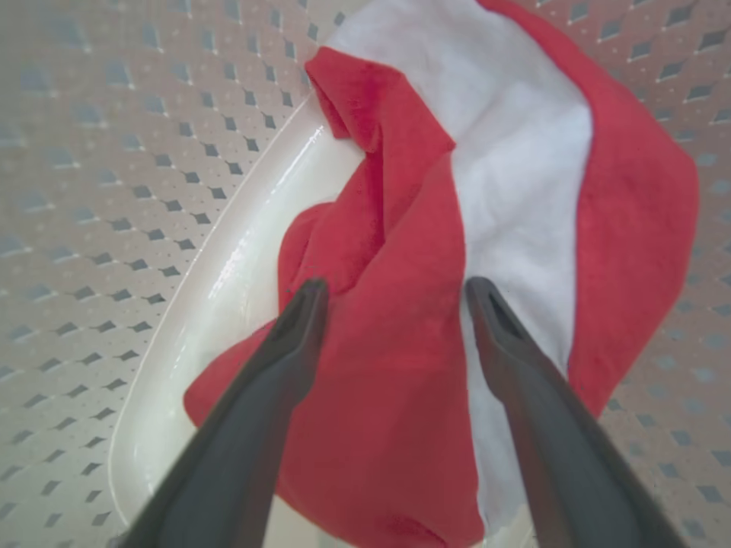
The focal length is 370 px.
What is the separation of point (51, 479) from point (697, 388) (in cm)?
23.1

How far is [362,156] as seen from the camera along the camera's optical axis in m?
0.183

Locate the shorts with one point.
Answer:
(524,151)

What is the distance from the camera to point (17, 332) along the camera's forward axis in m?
0.112

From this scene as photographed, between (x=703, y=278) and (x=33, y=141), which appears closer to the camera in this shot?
(x=33, y=141)

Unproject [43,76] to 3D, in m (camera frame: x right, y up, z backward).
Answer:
(-0.071, 0.044, -0.085)

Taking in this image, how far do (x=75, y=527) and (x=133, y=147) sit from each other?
13.9cm

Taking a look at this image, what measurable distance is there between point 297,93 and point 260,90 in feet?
0.069

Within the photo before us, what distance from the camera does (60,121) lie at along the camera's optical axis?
0.310 feet

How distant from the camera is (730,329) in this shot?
0.113 metres

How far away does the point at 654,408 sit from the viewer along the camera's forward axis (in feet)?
0.434

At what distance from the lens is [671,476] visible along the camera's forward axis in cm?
11.6

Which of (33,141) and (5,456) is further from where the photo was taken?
(5,456)

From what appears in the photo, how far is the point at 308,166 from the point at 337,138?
0.020 metres

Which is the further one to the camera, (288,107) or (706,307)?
(288,107)

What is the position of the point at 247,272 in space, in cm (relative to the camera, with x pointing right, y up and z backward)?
(-5.5, 0.1, -18.4)

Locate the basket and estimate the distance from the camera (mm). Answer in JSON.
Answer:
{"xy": [75, 191], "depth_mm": 108}

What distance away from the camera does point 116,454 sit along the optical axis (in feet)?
0.539

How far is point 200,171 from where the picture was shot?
148 mm
